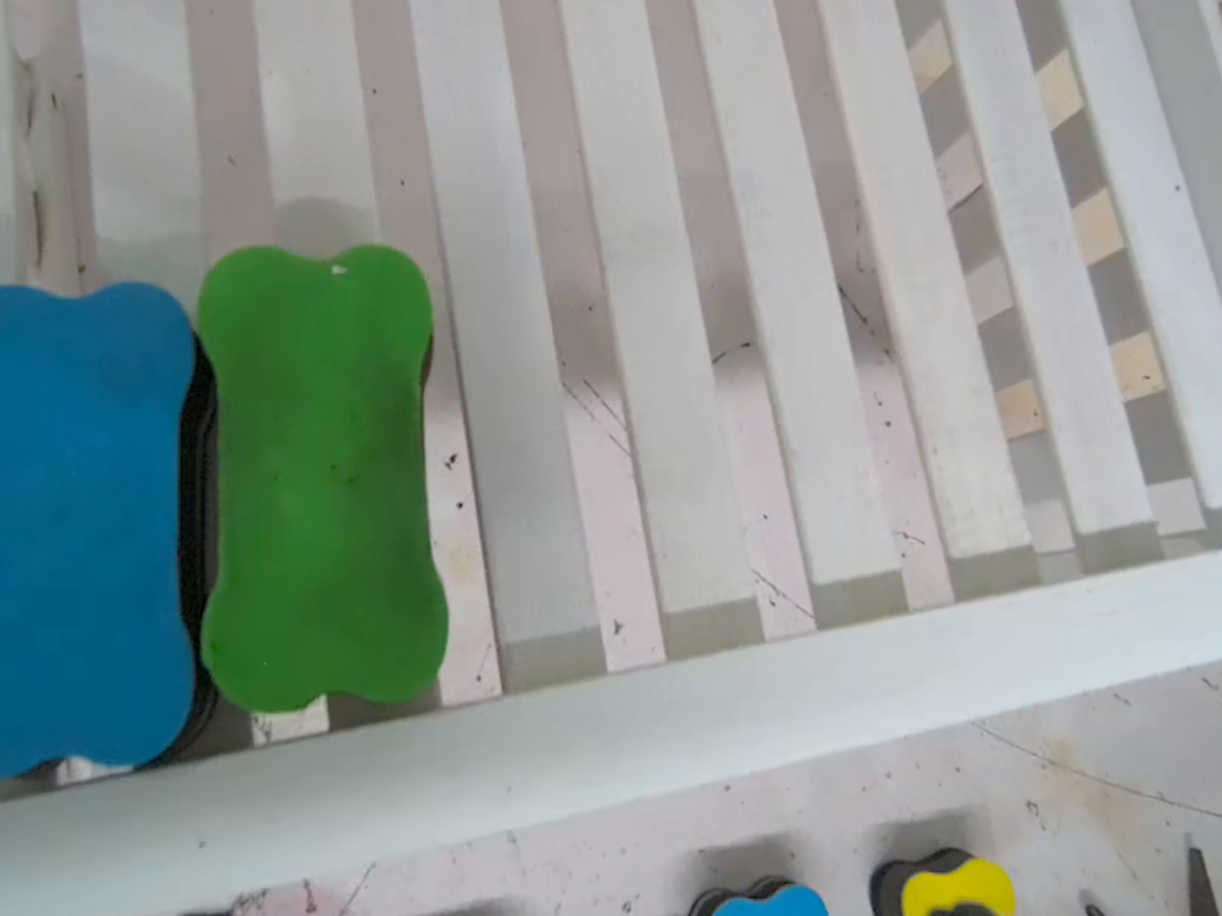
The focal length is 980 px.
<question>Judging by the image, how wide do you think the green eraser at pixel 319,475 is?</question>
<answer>Roughly 3.3 centimeters.</answer>
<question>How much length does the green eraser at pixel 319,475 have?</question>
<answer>Roughly 6.6 centimeters.</answer>
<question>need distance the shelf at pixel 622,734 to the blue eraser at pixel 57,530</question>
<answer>Roughly 9.5 centimeters.</answer>
